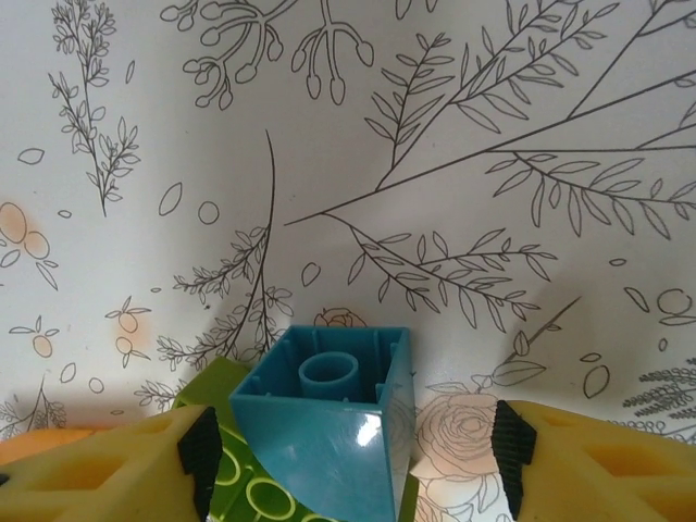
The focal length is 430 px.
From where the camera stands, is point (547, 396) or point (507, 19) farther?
point (547, 396)

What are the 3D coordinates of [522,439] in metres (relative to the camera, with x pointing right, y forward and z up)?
(0.033, 0.080, -0.034)

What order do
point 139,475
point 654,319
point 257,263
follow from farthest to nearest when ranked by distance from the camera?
point 257,263 → point 654,319 → point 139,475

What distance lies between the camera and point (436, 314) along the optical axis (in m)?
0.100

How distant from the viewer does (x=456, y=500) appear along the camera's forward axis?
11.6 cm

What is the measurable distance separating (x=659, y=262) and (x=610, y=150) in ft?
0.082

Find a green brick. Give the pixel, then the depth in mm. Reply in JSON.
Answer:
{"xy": [232, 470], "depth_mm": 108}

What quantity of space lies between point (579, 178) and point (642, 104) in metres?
0.016

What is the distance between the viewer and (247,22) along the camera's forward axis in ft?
0.298

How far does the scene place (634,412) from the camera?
9.5cm

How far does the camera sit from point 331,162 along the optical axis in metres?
0.095

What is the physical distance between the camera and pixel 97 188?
0.378 feet

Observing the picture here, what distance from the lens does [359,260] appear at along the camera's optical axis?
3.98 inches

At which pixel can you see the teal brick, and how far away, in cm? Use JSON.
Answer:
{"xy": [326, 419], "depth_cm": 7.9}

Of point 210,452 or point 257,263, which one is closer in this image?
point 210,452

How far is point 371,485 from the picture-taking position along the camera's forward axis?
0.082 metres

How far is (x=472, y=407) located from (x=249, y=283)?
0.065 meters

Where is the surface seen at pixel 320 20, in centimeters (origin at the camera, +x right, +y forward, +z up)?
(-0.6, 8.7, 4.9)

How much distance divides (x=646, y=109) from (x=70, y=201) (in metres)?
0.141
